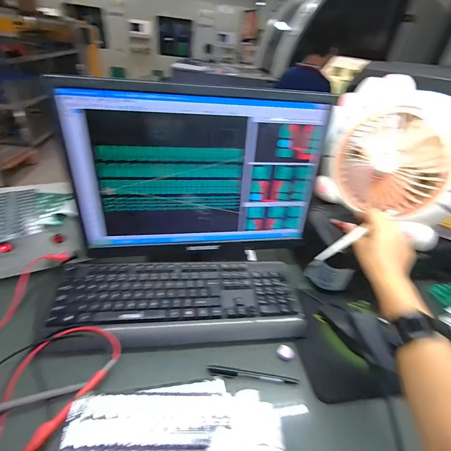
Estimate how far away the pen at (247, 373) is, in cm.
38.2
